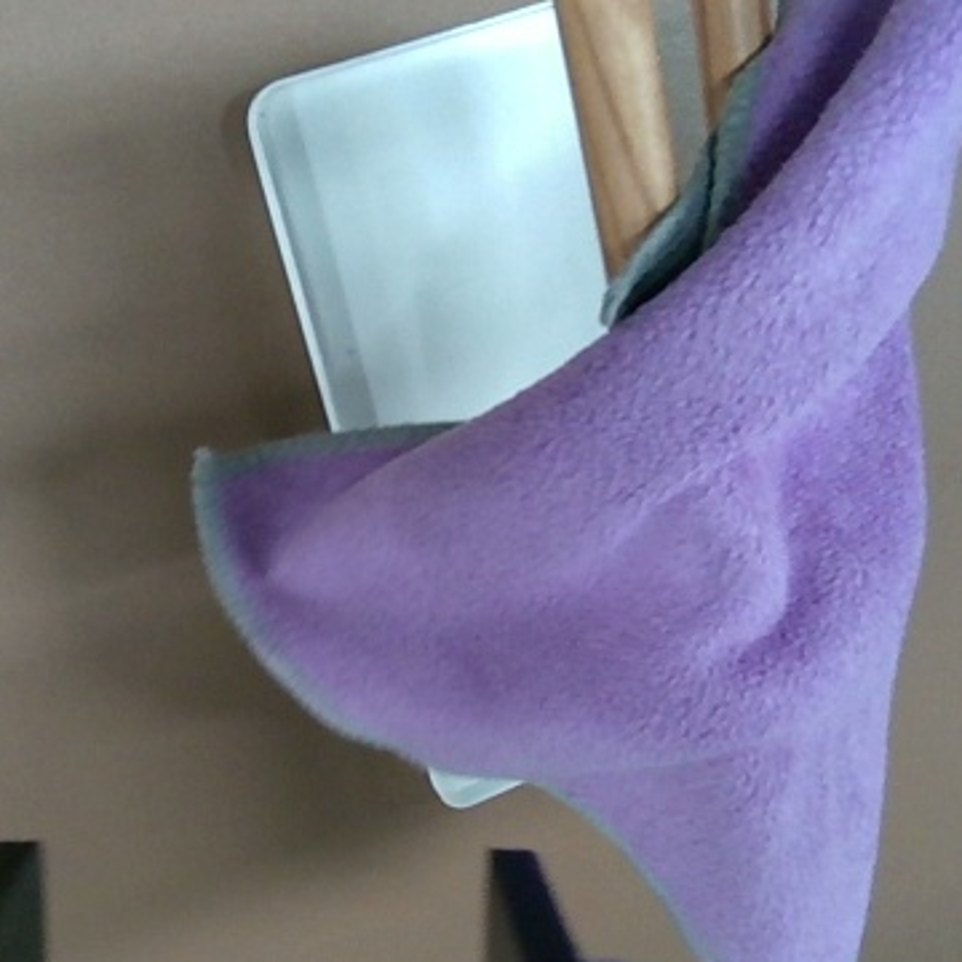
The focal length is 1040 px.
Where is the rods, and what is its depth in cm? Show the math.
Location: (621, 73)
Opposite edges: (581, 129), (665, 113)
Apparent size = √((665 - 581)² + (129 - 113)²) = 86 px
Real size ≈ 1.4 cm
Distance = focal length · real size / apparent size = 1040 · 1.4 / 86 = 16.9 cm
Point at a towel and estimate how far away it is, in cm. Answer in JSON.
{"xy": [672, 554], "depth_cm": 19.5}
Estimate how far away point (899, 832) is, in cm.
44.2
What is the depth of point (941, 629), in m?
0.413
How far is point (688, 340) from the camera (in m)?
0.173
